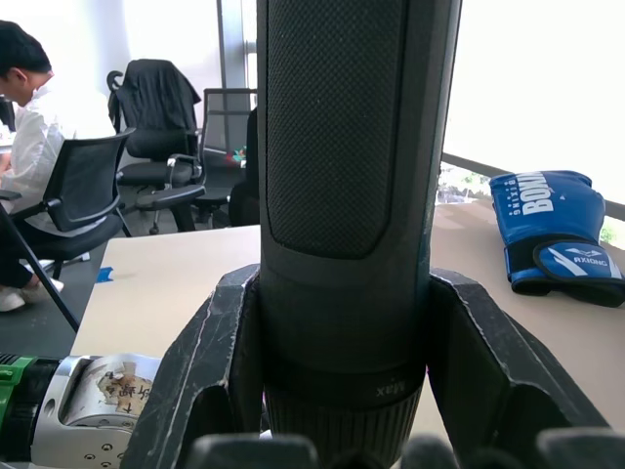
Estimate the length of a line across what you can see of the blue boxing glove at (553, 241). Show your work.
Actual span ≈ 13.7 cm
Edge pixels: (504, 251), (598, 233)
Span in the image = sqrt((598 - 504)^2 + (251 - 233)^2) = 96 px
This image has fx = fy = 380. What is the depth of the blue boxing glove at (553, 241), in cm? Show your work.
Distance from the camera = focal length * actual span / span in the image = 380 * 13.7 / 96 = 54.2 cm
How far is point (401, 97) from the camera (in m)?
0.058
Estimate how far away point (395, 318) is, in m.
0.071
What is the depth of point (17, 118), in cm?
133.9
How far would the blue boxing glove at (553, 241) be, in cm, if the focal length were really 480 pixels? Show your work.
Distance from the camera = focal length * actual span / span in the image = 480 * 13.7 / 96 = 68.5 cm
